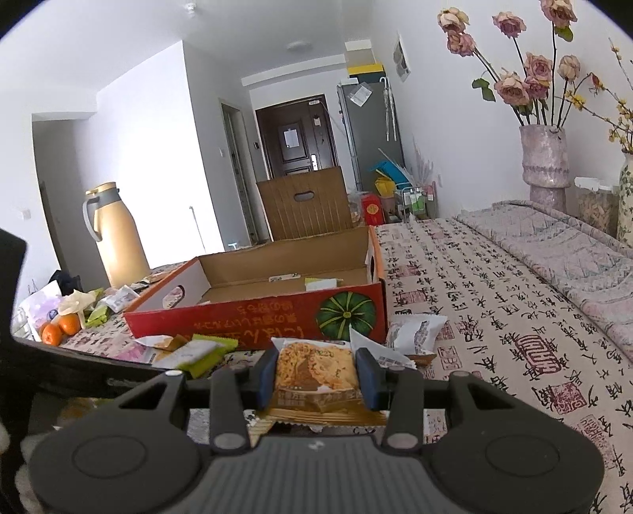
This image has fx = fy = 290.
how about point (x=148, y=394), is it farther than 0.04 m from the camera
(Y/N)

Y

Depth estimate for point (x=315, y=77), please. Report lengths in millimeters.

3868 mm

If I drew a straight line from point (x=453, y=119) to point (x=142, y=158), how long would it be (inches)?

116.2 in

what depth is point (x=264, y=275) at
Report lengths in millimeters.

523 mm

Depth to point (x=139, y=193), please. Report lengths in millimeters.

2716 mm

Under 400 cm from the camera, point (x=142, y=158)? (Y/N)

Y

